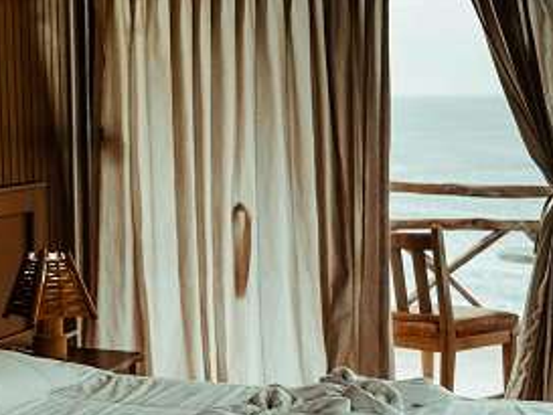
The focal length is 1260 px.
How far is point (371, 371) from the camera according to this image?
4.76m

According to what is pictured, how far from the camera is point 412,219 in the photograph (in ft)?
16.5

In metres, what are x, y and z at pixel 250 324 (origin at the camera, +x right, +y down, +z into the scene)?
(-0.10, 0.47, 4.96)

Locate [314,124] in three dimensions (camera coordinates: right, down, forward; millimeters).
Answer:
(146, -315, 4806)

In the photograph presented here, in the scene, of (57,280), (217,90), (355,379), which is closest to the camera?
(355,379)

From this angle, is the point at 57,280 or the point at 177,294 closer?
the point at 57,280

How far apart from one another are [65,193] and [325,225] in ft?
3.54

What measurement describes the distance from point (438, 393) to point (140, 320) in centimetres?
193

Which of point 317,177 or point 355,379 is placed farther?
point 317,177

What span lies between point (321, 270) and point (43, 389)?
156 centimetres

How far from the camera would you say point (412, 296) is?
4.93 metres

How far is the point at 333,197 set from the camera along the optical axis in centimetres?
479

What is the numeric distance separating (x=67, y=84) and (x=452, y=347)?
6.09 ft

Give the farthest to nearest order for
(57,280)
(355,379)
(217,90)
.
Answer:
(217,90) > (57,280) > (355,379)

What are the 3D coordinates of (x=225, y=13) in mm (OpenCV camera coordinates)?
(-197, -750, 4892)

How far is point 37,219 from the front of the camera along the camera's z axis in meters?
4.69

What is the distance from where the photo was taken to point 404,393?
132 inches

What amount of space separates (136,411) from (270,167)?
1711 mm

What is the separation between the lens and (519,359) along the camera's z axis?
4634mm

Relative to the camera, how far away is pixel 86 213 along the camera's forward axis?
518cm

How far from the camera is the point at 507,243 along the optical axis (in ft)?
16.1

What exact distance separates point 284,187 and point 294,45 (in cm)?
54
